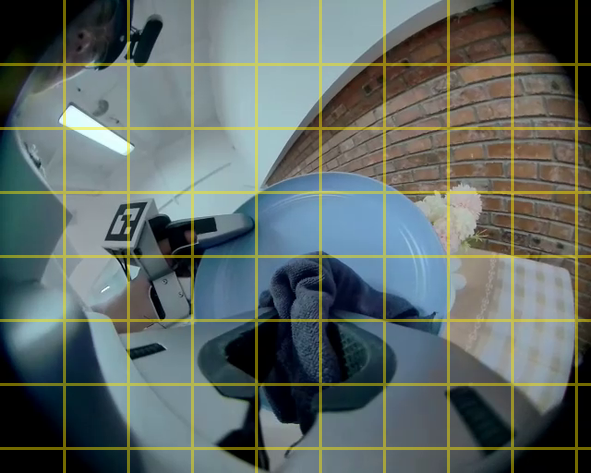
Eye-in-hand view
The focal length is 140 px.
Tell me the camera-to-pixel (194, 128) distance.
Approximately 6.9 ft.
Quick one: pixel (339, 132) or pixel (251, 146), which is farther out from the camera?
Pixel (251, 146) is further.
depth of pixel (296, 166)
The camera is 4.3 ft from pixel (296, 166).
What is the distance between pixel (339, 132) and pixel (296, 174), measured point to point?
Somewhere around 2.6 ft.
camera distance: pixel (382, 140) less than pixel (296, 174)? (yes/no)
Yes.
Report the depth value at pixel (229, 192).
That's 8.3 ft.
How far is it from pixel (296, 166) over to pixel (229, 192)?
Roughly 5.9 ft.
